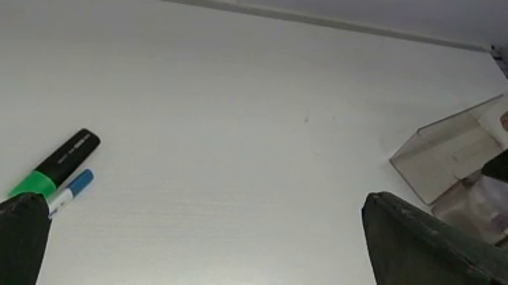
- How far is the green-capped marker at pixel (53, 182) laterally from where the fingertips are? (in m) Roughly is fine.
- 0.15m left
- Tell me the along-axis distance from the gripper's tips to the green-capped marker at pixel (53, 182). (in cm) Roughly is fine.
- 19cm
